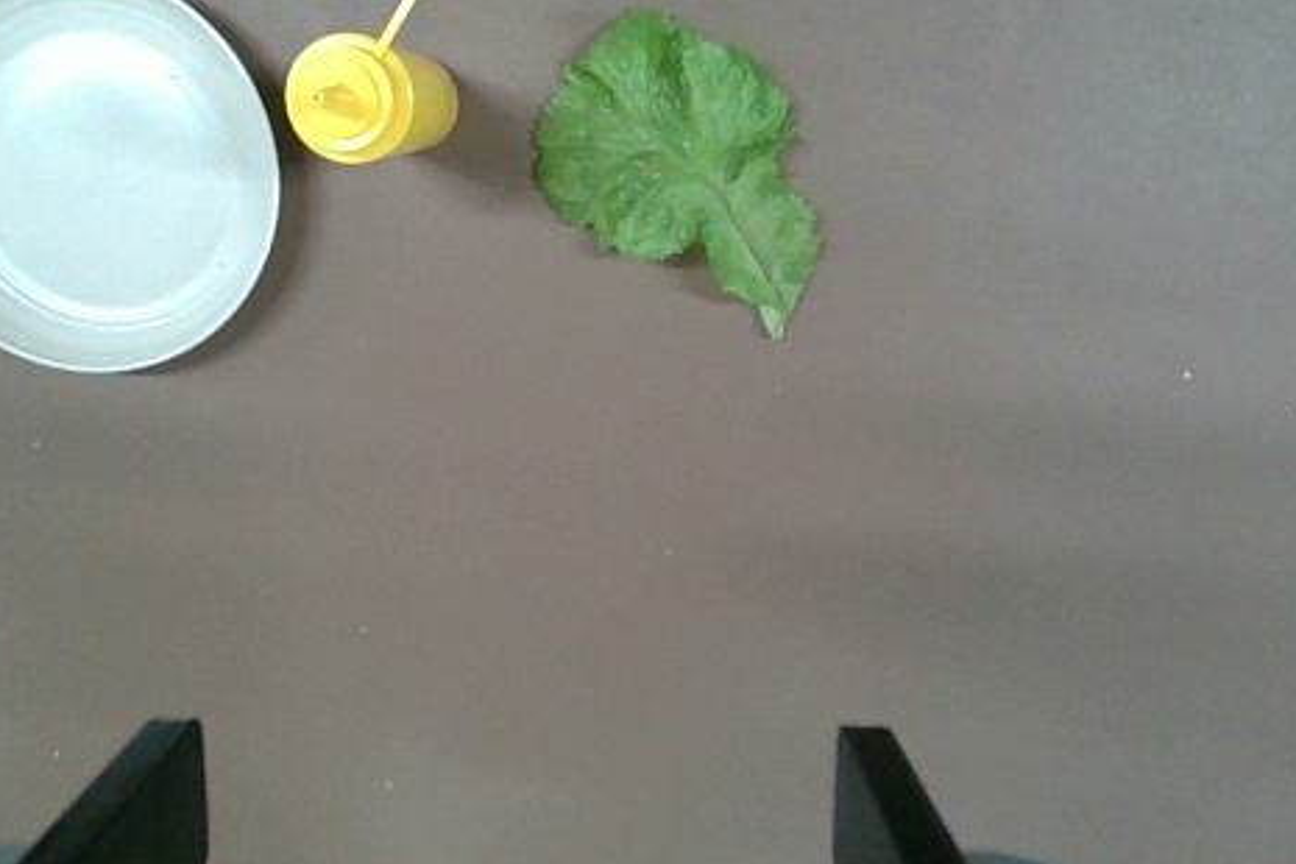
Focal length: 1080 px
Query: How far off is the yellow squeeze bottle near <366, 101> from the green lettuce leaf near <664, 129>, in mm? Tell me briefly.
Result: Somewhere around 176 mm.
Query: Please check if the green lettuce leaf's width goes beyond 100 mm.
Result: Yep.
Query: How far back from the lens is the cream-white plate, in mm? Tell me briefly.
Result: 537 mm or so.
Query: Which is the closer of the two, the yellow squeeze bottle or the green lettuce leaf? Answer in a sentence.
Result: That would be the yellow squeeze bottle.
